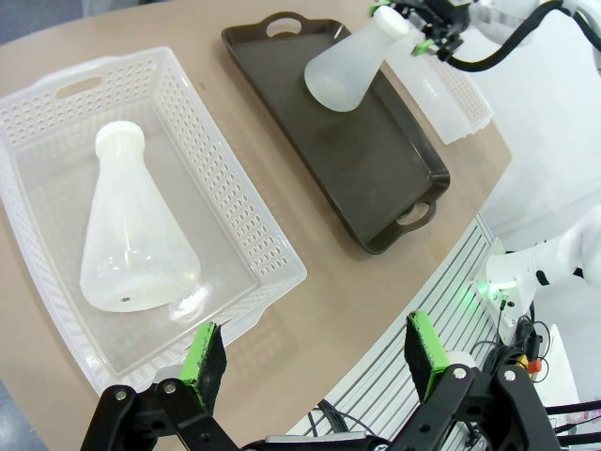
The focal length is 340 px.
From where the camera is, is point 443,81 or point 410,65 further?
point 443,81

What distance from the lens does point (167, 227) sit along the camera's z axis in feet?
0.845

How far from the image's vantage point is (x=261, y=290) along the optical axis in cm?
34.6

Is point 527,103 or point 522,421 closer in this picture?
point 522,421

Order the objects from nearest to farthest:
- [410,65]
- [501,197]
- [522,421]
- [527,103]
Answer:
1. [522,421]
2. [410,65]
3. [527,103]
4. [501,197]

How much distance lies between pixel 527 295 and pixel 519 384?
2.877ft

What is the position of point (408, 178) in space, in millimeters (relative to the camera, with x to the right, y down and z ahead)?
(185, -88, 554)

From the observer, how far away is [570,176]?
1.135 meters

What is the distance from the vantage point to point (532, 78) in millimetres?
1072

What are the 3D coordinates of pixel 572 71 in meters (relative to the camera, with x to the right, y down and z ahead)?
(1.089, -0.632, 0.930)

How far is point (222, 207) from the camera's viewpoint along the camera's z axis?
357mm

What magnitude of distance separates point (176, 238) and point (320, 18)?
55.9 centimetres

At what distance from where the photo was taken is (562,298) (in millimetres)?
1271

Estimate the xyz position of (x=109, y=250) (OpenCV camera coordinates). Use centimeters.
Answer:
(-13.9, 1.5, 22.1)

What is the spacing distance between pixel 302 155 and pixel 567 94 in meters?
1.305

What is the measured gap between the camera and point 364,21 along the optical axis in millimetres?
675

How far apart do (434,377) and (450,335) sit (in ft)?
2.290

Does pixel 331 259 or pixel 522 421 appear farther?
pixel 331 259

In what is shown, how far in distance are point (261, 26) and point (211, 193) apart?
0.300 meters

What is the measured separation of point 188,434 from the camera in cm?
7.5

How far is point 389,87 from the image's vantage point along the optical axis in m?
0.580

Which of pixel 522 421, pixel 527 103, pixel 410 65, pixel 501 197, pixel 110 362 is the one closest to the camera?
pixel 522 421

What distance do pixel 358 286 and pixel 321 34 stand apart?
0.462 meters
